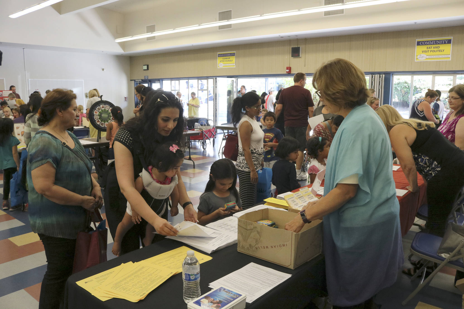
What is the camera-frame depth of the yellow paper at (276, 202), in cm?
233.6
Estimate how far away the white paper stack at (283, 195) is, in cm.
246.3
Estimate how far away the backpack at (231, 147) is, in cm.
380.3
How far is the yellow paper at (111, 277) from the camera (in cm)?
137.7
